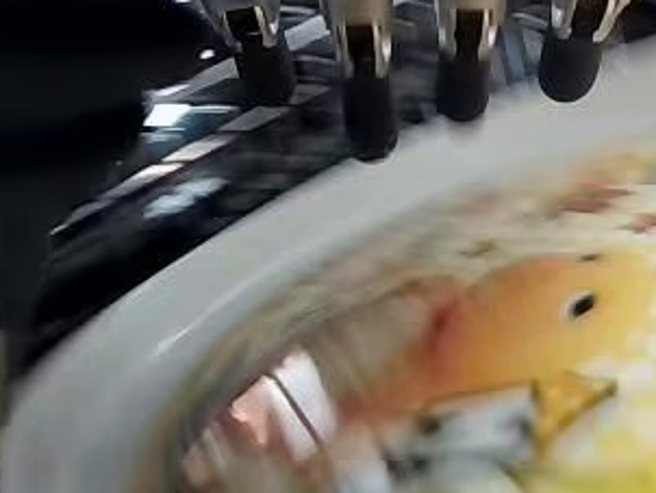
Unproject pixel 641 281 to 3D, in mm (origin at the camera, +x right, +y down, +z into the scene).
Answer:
(76, 9, 162)

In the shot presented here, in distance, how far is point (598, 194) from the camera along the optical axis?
19.6 cm

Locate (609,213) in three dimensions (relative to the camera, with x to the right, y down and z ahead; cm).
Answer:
(7.9, -0.9, 18.6)

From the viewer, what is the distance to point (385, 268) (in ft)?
0.732

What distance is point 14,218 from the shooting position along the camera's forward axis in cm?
6.9

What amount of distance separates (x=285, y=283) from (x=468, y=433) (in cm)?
10.5

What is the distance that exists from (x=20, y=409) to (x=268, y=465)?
7.1 centimetres

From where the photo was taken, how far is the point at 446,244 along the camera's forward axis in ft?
0.729

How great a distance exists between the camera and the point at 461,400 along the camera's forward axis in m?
0.152

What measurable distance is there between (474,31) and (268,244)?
0.442 ft

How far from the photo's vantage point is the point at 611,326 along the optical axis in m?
0.155

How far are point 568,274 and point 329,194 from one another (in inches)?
4.47

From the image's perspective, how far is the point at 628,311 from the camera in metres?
0.156

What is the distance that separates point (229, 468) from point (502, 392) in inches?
2.50

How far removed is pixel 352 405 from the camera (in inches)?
6.53

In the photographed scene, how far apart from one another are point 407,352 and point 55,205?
11.9 cm

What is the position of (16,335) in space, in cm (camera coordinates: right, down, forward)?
(-3.8, 1.1, 8.9)

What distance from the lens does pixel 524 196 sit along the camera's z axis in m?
0.223
